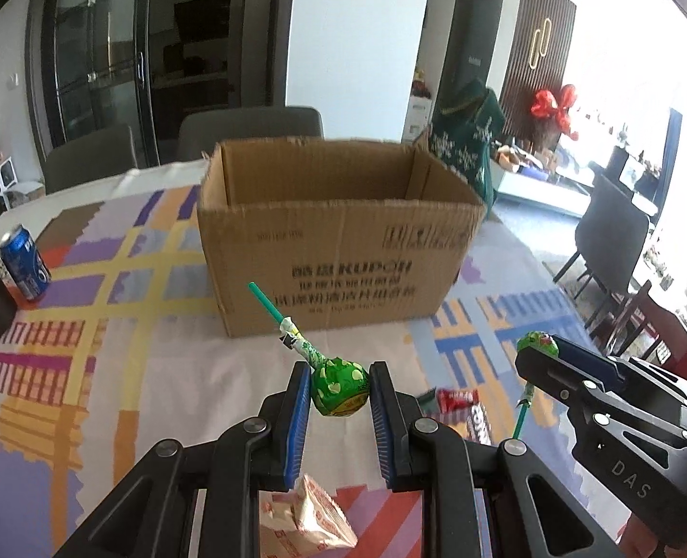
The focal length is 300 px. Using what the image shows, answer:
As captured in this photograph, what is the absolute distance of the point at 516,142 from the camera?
2086 millimetres

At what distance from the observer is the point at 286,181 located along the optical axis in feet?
1.05

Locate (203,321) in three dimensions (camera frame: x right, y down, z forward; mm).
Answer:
(-150, 44, 288)

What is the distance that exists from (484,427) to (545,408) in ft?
0.34

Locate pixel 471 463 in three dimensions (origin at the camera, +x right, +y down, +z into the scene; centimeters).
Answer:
(3.4, 4.8, 6.2)

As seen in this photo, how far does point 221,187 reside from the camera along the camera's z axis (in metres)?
0.28

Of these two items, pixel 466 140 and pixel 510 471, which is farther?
pixel 466 140

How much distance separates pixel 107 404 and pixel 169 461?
9.71 inches

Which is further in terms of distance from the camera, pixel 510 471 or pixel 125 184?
pixel 125 184

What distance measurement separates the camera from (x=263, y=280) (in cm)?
22.9

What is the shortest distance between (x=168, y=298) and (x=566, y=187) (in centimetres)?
309.6

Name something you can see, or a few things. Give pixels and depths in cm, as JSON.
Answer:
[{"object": "worktop", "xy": [175, 382], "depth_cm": 23.3}, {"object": "green lollipop", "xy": [339, 387], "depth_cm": 10.3}]

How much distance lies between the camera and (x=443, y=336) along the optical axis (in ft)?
1.02

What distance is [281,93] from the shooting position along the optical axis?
114.6 cm

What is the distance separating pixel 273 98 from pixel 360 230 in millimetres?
1282

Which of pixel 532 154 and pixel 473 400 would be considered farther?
pixel 532 154

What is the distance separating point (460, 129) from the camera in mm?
376

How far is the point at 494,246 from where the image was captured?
0.46 meters
